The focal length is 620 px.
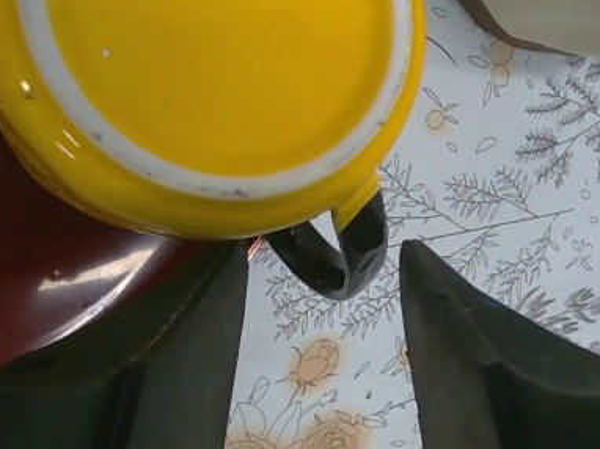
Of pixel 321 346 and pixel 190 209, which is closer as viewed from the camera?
pixel 190 209

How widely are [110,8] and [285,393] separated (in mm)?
176

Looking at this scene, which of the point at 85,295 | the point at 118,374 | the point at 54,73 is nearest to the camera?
the point at 118,374

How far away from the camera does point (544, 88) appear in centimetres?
26.3

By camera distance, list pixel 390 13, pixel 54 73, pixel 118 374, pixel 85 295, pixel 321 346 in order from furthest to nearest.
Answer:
1. pixel 321 346
2. pixel 85 295
3. pixel 390 13
4. pixel 54 73
5. pixel 118 374

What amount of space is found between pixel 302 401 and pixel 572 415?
8.11 inches

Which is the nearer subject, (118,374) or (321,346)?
(118,374)

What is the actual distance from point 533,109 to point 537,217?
0.165ft

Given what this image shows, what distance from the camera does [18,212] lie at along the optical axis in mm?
182

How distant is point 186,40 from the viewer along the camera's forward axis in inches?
4.13

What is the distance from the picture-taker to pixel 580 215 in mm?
290

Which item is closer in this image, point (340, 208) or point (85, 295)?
point (340, 208)

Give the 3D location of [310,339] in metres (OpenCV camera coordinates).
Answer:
(0.004, 0.044, 0.241)

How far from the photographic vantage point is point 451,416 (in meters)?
0.094

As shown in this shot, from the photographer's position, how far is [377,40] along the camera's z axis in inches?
4.56

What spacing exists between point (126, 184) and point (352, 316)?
0.158m

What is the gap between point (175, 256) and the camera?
0.203 metres

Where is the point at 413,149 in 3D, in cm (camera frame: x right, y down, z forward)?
(4.5, -3.0, 24.1)

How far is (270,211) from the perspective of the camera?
0.368 ft

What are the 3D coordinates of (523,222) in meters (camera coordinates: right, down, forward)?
(0.101, -0.001, 0.275)

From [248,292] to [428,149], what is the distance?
9.0 cm

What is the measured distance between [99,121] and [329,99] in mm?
40

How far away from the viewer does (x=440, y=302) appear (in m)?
0.102
